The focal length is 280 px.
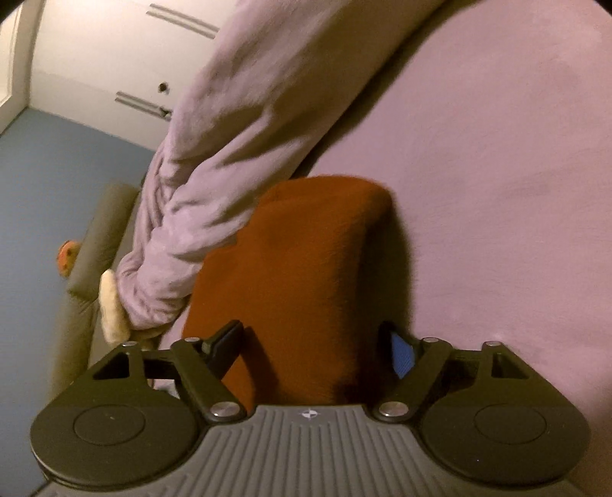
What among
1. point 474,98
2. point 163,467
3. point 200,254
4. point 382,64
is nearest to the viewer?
point 163,467

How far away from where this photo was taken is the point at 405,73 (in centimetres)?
17.2

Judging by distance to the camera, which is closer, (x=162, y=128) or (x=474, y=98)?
(x=474, y=98)

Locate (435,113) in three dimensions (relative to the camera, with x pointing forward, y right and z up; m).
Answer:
(0.143, 0.075, 0.086)

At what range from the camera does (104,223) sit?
1.40 m

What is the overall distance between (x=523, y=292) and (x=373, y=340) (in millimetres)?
75

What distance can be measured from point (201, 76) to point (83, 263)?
5.157ft

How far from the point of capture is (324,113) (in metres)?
0.22

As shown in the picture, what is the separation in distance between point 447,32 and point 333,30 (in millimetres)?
85

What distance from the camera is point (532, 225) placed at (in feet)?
0.28

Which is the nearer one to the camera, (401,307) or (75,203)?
(401,307)

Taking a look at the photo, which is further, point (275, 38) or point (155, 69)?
point (155, 69)

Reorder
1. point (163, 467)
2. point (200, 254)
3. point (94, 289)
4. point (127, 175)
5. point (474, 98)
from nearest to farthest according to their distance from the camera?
point (163, 467), point (474, 98), point (200, 254), point (94, 289), point (127, 175)

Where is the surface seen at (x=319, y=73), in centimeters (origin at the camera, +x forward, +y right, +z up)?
(19.1, 0.7, 14.5)

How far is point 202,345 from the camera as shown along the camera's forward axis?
9.7 cm

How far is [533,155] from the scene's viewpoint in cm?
9.0

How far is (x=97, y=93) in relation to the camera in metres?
1.55

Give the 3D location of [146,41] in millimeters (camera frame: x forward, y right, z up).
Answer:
(1315, -1157, 1527)

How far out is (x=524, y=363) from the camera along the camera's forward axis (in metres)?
0.07

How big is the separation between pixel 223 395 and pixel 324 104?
228 millimetres

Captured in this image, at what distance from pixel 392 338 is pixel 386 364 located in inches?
0.58

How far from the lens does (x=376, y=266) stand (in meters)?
0.16

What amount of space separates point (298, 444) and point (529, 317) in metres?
0.09
